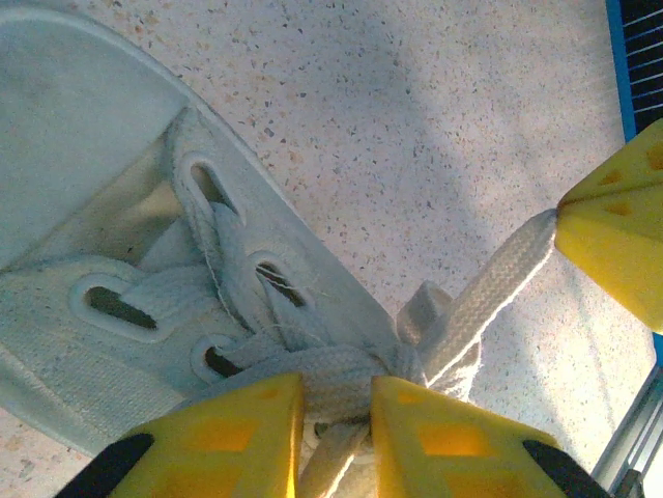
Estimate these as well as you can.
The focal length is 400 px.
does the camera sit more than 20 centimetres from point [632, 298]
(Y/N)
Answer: N
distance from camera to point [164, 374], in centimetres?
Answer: Roughly 9.8 centimetres from the viewpoint.
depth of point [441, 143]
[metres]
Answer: 0.257 metres, roughly.
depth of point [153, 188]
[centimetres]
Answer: Point [153, 188] sits about 9.9 centimetres away.
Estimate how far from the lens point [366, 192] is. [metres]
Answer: It's 0.214 metres away.
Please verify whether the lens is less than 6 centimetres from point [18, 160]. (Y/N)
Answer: N
